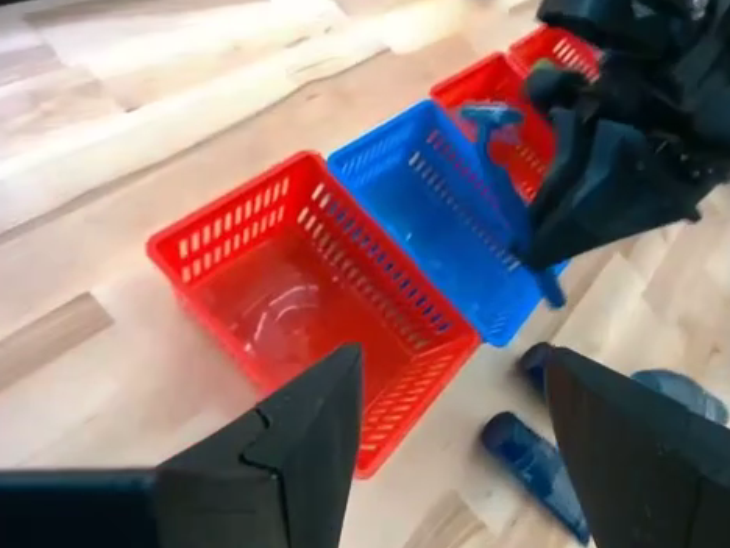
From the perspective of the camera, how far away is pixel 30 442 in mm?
247

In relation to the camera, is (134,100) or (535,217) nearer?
(535,217)

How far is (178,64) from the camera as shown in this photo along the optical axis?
36.6 cm

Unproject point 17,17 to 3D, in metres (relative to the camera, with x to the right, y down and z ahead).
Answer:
(-0.217, -0.161, 0.337)

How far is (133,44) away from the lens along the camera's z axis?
36.0 cm

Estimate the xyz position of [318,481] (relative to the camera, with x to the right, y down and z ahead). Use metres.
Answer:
(-0.006, 0.030, 0.073)

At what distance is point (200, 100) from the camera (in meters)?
0.360

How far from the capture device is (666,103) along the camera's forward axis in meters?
0.207

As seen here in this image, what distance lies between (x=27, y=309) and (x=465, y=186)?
11.04 inches

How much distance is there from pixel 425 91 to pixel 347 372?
1.333ft

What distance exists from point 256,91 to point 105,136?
0.110 metres

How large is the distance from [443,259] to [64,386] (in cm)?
24.4

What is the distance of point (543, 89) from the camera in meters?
0.281

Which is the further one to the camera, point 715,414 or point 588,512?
point 715,414

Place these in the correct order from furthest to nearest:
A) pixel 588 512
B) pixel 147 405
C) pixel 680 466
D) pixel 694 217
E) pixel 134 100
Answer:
1. pixel 134 100
2. pixel 147 405
3. pixel 694 217
4. pixel 588 512
5. pixel 680 466

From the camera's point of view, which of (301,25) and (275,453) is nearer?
(275,453)

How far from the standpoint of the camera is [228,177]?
0.342 meters

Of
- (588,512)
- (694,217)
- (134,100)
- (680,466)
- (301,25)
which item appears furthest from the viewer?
(301,25)

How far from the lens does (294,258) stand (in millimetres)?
332

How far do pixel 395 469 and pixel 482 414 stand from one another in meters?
0.074

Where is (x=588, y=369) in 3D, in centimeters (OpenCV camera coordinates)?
(4.0, 1.7, 8.8)

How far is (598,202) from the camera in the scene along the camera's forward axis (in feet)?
0.734

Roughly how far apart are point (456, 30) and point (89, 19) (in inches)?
12.76
